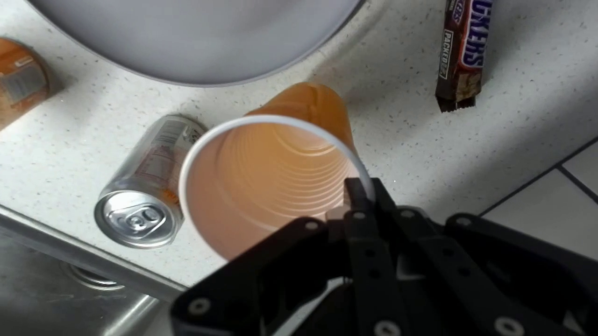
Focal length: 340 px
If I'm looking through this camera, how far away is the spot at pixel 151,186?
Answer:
~0.218 m
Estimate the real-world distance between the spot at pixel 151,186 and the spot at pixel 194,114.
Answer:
~0.098 m
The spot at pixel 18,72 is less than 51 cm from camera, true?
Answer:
yes
